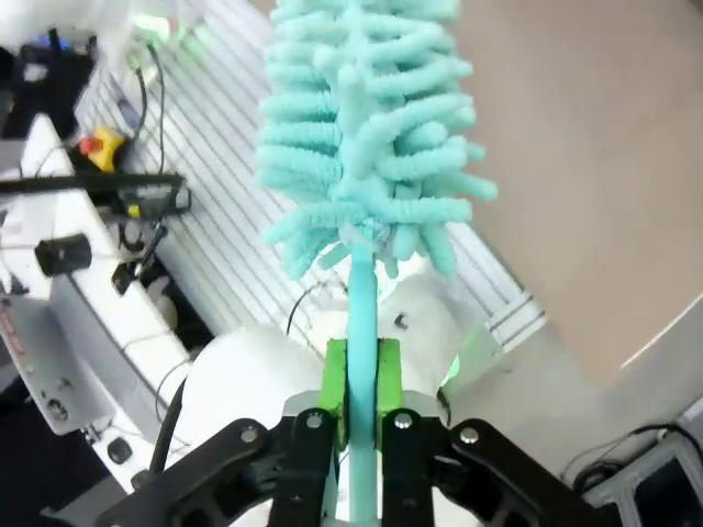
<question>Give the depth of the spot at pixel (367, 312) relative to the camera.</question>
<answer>12.5 centimetres.</answer>
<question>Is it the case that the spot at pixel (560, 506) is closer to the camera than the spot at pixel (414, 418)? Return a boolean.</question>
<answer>True</answer>
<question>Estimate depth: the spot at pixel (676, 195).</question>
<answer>32.8 centimetres.</answer>
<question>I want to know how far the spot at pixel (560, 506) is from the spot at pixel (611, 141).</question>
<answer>40.7 centimetres.</answer>
